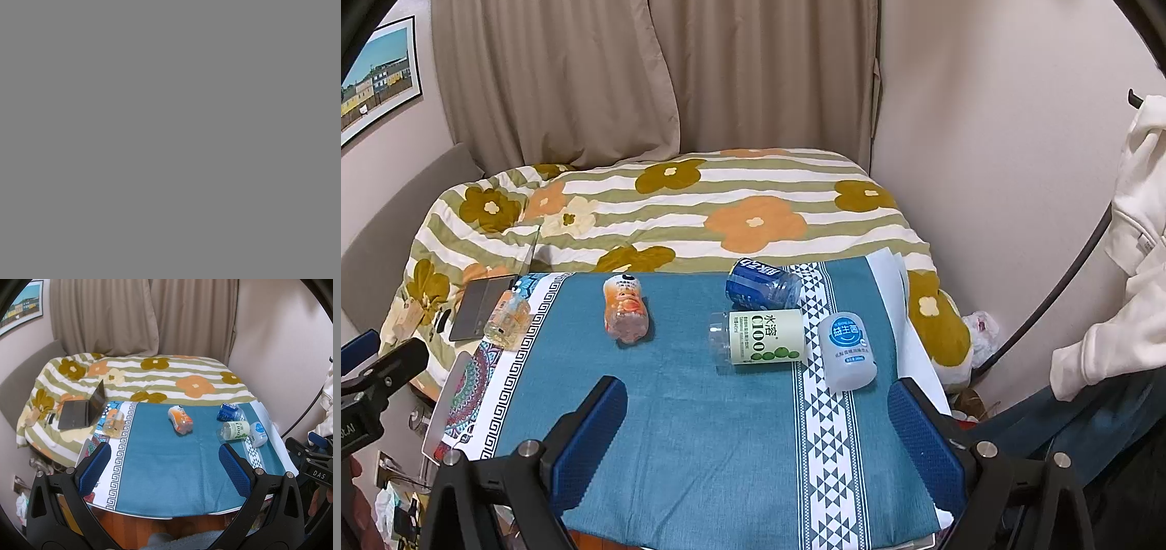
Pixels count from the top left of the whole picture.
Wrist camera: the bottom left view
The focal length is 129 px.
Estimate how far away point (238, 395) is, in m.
0.831
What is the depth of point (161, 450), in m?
0.367
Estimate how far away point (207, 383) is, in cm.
96.2
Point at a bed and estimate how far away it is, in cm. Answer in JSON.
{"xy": [156, 379], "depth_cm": 97.3}
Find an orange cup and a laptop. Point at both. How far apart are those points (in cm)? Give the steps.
Orange cup: at (180, 420), depth ≈ 38.7 cm
Laptop: at (83, 412), depth ≈ 71.3 cm
Difference across the image ≈ 57.9 cm
Depth difference = 71.3 - 38.7 = 32.6 cm
Total distance = √(difference across the image² + depth difference²) = √(57.9² + 32.6²) = 66.4 cm
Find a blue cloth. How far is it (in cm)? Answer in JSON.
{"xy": [166, 466], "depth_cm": 33.0}
